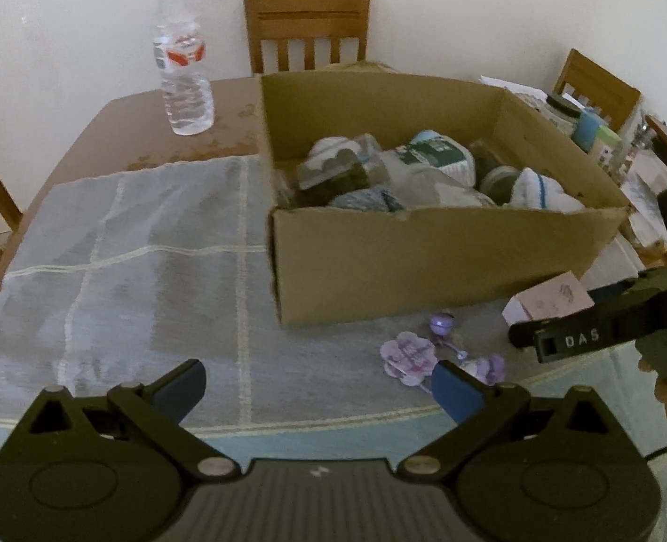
In the comparison between the surface at <457, 46> and the surface at <202, 506>, the closer to the camera is the surface at <202, 506>.
Looking through the camera, the surface at <161, 34> is about 11.5 inches away.
From the lens, the surface at <428, 420> is about 7.8 inches away.
Relative to the camera, the surface at <191, 401> sits at a depth of 4.5 inches.
From where the picture was taken, the surface at <357, 235> is about 6.7 inches away.
The surface at <161, 34> and the surface at <357, 235> are 13.4 inches apart.
